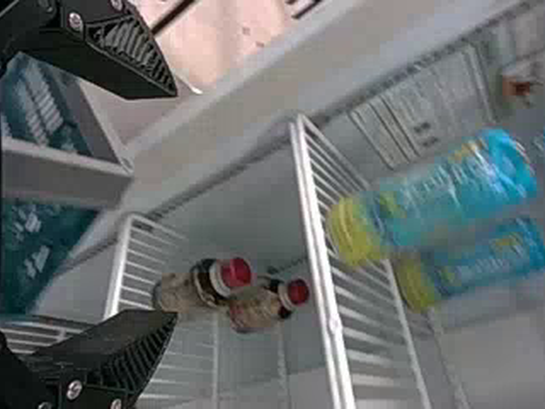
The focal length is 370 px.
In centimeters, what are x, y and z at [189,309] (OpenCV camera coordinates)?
(-9.9, 12.8, 46.4)

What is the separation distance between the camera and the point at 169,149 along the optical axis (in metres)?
0.441

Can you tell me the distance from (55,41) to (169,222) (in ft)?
1.484

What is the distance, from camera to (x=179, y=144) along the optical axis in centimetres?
43.5

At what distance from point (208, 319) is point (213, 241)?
12.6cm

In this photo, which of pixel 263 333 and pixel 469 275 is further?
pixel 263 333

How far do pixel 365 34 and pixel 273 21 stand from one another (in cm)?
227.7

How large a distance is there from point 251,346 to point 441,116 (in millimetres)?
489

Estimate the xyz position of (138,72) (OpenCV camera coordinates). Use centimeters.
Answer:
(-5.2, -5.2, 15.1)

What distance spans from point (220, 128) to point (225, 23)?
1.549m

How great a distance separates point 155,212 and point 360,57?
0.348m

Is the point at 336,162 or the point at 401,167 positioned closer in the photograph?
the point at 336,162

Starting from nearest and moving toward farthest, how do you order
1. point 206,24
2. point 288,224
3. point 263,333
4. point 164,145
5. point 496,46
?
point 496,46 < point 164,145 < point 288,224 < point 263,333 < point 206,24

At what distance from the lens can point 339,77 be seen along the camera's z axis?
370 millimetres

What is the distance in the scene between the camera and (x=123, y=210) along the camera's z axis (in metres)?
0.529

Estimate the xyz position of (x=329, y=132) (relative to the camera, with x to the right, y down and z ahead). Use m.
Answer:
(0.068, -0.086, 0.432)

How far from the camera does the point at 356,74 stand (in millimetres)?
368

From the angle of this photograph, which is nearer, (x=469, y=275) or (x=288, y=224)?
(x=469, y=275)

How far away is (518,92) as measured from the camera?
1.293ft

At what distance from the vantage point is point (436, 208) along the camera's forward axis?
276 mm

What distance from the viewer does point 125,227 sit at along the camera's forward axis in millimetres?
520

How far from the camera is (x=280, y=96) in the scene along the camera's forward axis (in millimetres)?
385

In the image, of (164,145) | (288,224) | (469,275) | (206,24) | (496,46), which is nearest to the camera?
(496,46)
